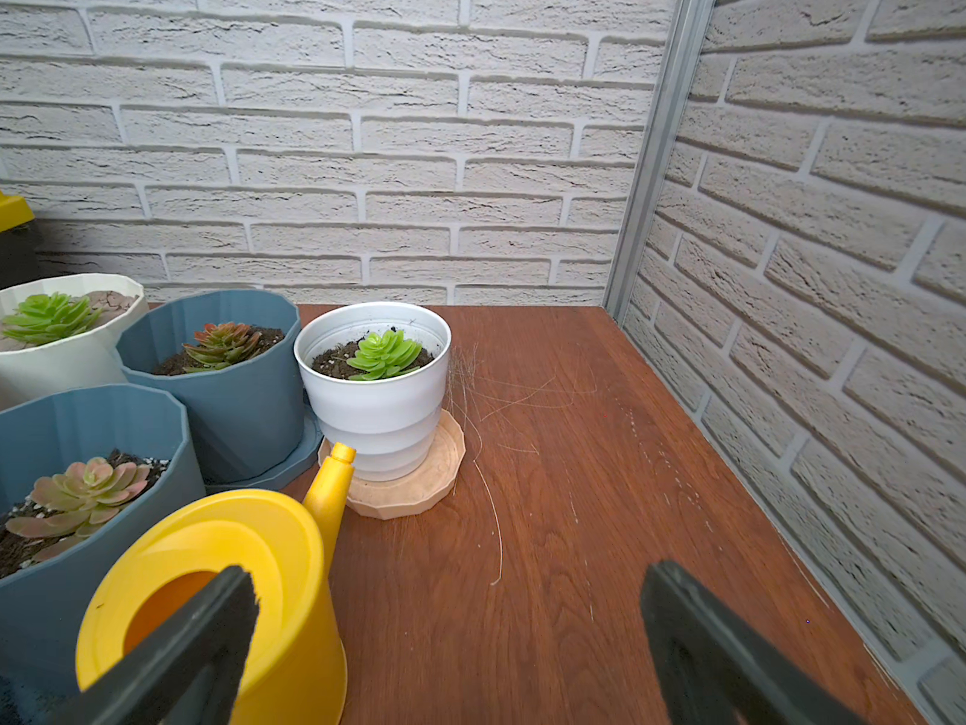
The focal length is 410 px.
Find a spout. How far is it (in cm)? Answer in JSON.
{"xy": [324, 502], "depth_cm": 23.0}
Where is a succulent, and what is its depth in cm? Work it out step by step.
Location: (51, 318)
Edges: (4, 329), (89, 305)
Size in pixels = √((89 − 4)² + (329 − 305)²) = 88 px
Real size ≈ 7.8 cm
Depth = focal length × real size ÷ size in pixels = 410 × 7.8 ÷ 88 = 36.3 cm
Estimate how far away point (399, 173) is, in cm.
59.9
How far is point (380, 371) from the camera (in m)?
0.346
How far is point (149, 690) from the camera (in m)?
0.064
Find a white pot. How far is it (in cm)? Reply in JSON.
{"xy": [381, 416], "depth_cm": 30.7}
